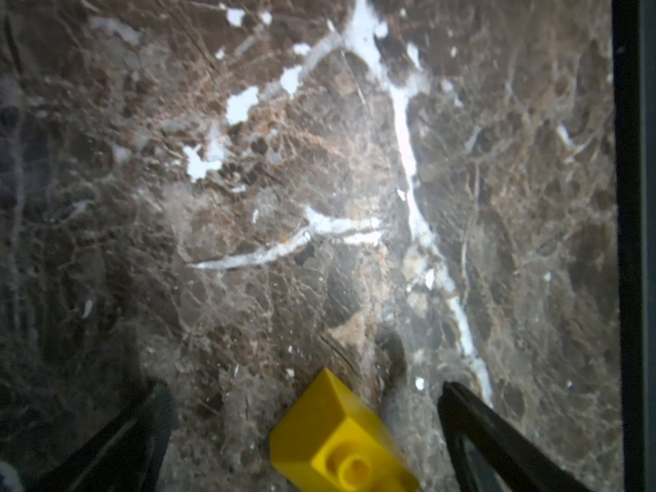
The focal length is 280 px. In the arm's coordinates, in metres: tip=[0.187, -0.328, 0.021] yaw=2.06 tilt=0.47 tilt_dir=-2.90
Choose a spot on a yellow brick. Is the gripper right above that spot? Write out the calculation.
Yellow brick: at (336, 439)
Spot straight below the gripper: (301, 391)
Error right in the image ≈ 0.008 m
Error up in the image ≈ -0.002 m
Image right, in the arm's axes = (cos(yaw), sin(yaw)) = (cos(2.06), sin(2.06)) = (-0.470, 0.883)
Image up, in the arm's axes = (-sin(yaw), cos(yaw)) = (-0.883, -0.470)
Move = error right × image right + error up × image up = 0.008 × (-0.470, 0.883) + (-0.002) × (-0.883, -0.470) = (-0.002, 0.008) m
Target = tip + move = (0.187, -0.328) + (-0.002, 0.008) = (0.185, -0.320) m
Distance to move = √((-0.002)² + 0.008²) = 0.008 m
Lined up (within 0.02 m)? 0.008 < 0.02, so yes
